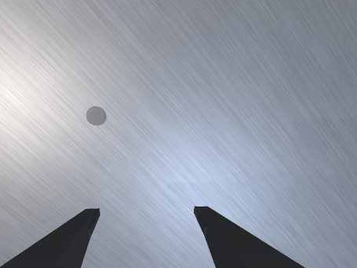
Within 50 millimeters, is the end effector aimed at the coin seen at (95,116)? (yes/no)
No
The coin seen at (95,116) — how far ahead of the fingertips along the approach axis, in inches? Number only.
3.6
